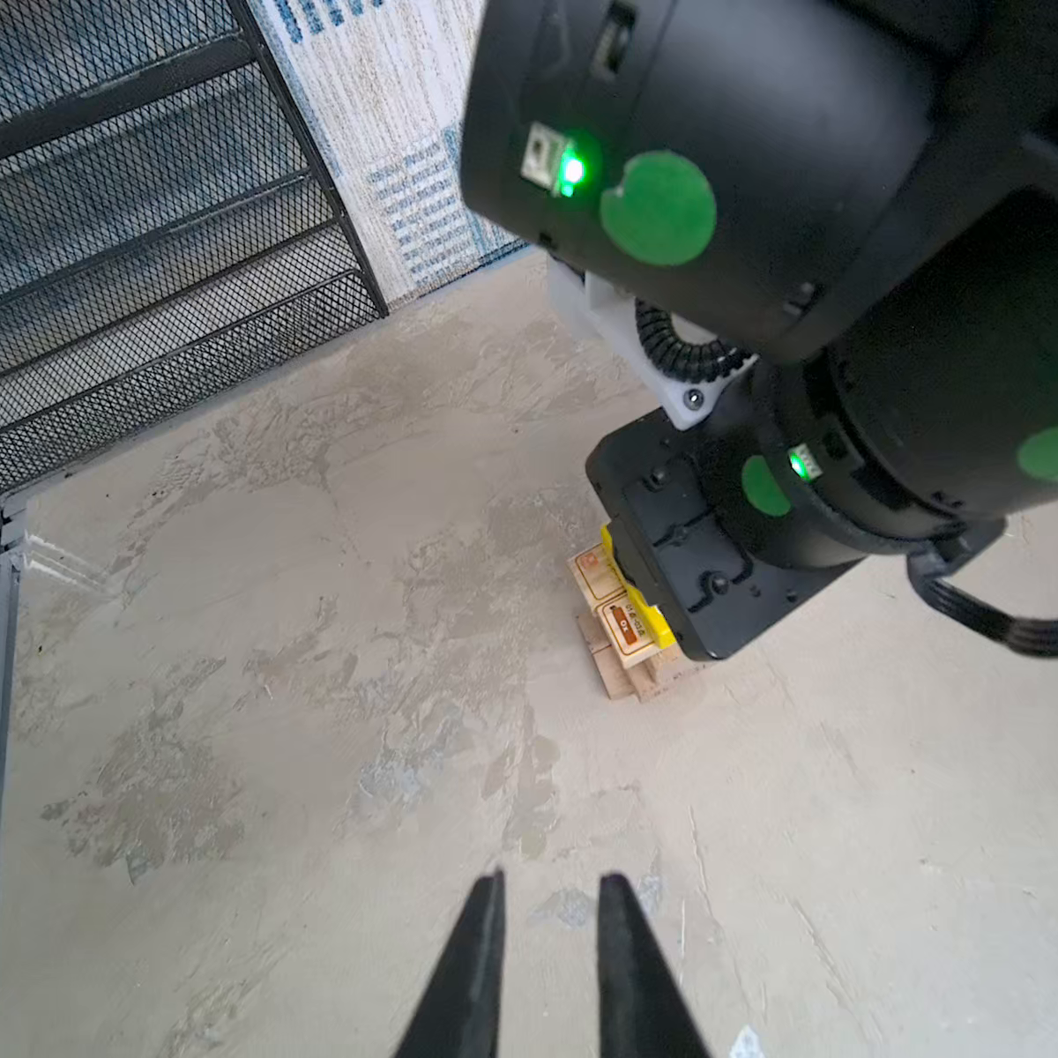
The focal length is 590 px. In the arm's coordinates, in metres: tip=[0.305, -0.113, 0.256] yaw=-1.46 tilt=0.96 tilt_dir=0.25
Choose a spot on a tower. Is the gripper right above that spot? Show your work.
Tower: at (619, 634)
Going straight down, the gripper lands at: (638, 842)
Offset right in the image ~ 0.000 m
Offset up in the image ~ 0.083 m
Image right, in the arm's axes = (cos(yaw), sin(yaw)) = (cos(-1.46), sin(-1.46)) = (0.111, -0.994)
Image up, in the arm's axes = (-sin(yaw), cos(yaw)) = (0.994, 0.111)
Move = offset right * image right + offset up * image up = 0.000 * (0.111, -0.994) + 0.083 * (0.994, 0.111) = (0.083, 0.009) m
New position = tip + move = (0.305, -0.113) + (0.083, 0.009) = (0.388, -0.104) m
Length of the move = sqrt(0.083**2 + 0.009**2) = 0.083 m
Lined up (within 0.02 m)? 0.083 >= 0.02, so no
